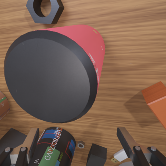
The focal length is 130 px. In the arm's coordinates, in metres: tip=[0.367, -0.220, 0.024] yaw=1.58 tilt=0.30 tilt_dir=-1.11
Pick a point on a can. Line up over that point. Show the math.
Can: at (54, 148)
Going straight down, the gripper lands at: (86, 101)
Offset right in the image ≈ -0.043 m
Offset up in the image ≈ -0.065 m
Image right, in the arm's axes = (cos(yaw), sin(yaw)) = (cos(1.58), sin(1.58)) = (-0.009, 1.000)
Image up, in the arm's axes = (-sin(yaw), cos(yaw)) = (-1.000, -0.009)
Move = offset right × image right + offset up × image up = -0.043 × (-0.009, 1.000) + (-0.065) × (-1.000, -0.009) = (0.065, -0.042) m
Goal = tip + move = (0.367, -0.220) + (0.065, -0.042) = (0.432, -0.262) m
Distance to move = √(0.065² + (-0.042)²) = 0.077 m
Lined up to begin with (within 0.02 m)? 0.077 ≥ 0.02, so no
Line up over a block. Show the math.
Block: at (97, 156)
Going straight down, the gripper lands at: (86, 101)
Offset right in the image ≈ 0.026 m
Offset up in the image ≈ -0.093 m
Image right, in the arm's axes = (cos(yaw), sin(yaw)) = (cos(1.58), sin(1.58)) = (-0.009, 1.000)
Image up, in the arm's axes = (-sin(yaw), cos(yaw)) = (-1.000, -0.009)
Move = offset right × image right + offset up × image up = 0.026 × (-0.009, 1.000) + (-0.093) × (-1.000, -0.009) = (0.093, 0.027) m
Goal = tip + move = (0.367, -0.220) + (0.093, 0.027) = (0.460, -0.193) m
Distance to move = √(0.093² + 0.027²) = 0.097 m
Lined up to begin with (within 0.02 m)? 0.097 ≥ 0.02, so no
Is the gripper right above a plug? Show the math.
Plug: at (119, 156)
Going straight down, the gripper lands at: (86, 101)
Offset right in the image ≈ 0.065 m
Offset up in the image ≈ -0.103 m
Image right, in the arm's axes = (cos(yaw), sin(yaw)) = (cos(1.58), sin(1.58)) = (-0.009, 1.000)
Image up, in the arm's axes = (-sin(yaw), cos(yaw)) = (-1.000, -0.009)
Move = offset right × image right + offset up × image up = 0.065 × (-0.009, 1.000) + (-0.103) × (-1.000, -0.009) = (0.102, 0.066) m
Goal = tip + move = (0.367, -0.220) + (0.102, 0.066) = (0.469, -0.154) m
Distance to move = √(0.102² + 0.066²) = 0.121 m
Lined up (within 0.02 m)? 0.121 ≥ 0.02, so no
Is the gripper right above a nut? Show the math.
Nut: at (81, 145)
Going straight down, the gripper lands at: (86, 101)
Offset right in the image ≈ -0.005 m
Offset up in the image ≈ -0.102 m
Image right, in the arm's axes = (cos(yaw), sin(yaw)) = (cos(1.58), sin(1.58)) = (-0.009, 1.000)
Image up, in the arm's axes = (-sin(yaw), cos(yaw)) = (-1.000, -0.009)
Move = offset right × image right + offset up × image up = -0.005 × (-0.009, 1.000) + (-0.102) × (-1.000, -0.009) = (0.102, -0.004) m
Goal = tip + move = (0.367, -0.220) + (0.102, -0.004) = (0.469, -0.224) m
Distance to move = √(0.102² + (-0.004)²) = 0.102 m
Lined up (within 0.02 m)? 0.102 ≥ 0.02, so no
